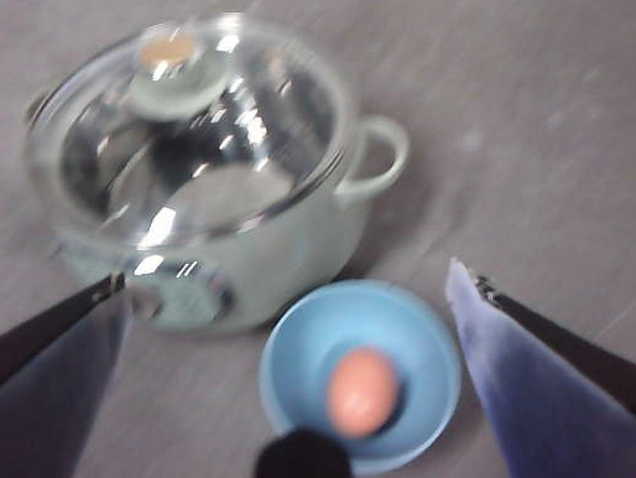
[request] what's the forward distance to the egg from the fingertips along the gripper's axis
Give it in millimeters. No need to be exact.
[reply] 169 mm
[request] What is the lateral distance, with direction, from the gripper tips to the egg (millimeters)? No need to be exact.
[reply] 44 mm right
